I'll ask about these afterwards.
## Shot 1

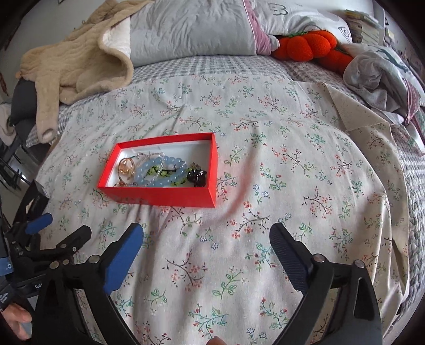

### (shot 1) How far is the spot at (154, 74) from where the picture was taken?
about 46.7 cm

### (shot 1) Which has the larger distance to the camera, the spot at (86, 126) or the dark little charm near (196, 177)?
the spot at (86, 126)

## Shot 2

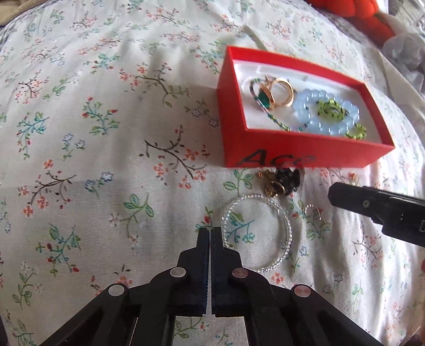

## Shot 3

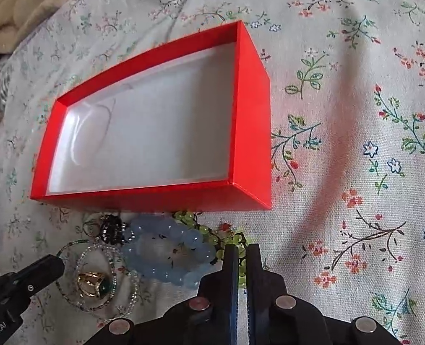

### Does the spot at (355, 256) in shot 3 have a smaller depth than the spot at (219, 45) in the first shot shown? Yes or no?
yes

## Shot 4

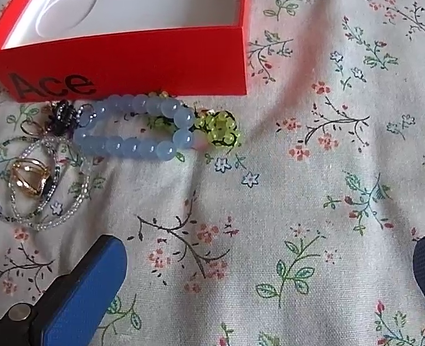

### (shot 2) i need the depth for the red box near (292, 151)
about 14.1 cm

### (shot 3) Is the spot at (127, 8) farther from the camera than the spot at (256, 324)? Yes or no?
yes

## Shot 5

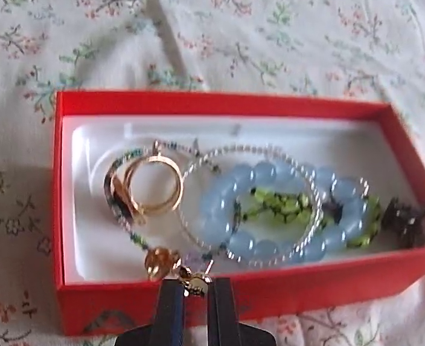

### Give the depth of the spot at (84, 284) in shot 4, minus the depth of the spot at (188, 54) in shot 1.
-48.5 cm

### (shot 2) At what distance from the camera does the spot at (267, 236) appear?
about 14.7 cm

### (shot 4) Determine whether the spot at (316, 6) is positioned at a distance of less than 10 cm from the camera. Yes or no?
no

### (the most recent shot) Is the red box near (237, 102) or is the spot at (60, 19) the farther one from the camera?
the spot at (60, 19)

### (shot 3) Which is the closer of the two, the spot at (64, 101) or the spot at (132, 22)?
the spot at (64, 101)

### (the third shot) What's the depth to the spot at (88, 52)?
about 33.9 cm

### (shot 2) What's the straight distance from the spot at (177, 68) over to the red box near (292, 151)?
about 14.7 cm

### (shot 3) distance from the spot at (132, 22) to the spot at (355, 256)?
about 39.0 cm

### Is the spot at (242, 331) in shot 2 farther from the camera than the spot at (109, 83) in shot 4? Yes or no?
no

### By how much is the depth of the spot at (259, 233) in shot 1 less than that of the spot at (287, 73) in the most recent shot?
12.2 cm

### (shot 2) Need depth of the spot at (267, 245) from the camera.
about 14.4 cm

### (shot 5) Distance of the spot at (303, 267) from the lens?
about 16.0 cm

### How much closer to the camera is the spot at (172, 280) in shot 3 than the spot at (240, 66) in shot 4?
2.8 cm

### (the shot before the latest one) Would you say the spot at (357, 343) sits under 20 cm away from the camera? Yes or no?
yes

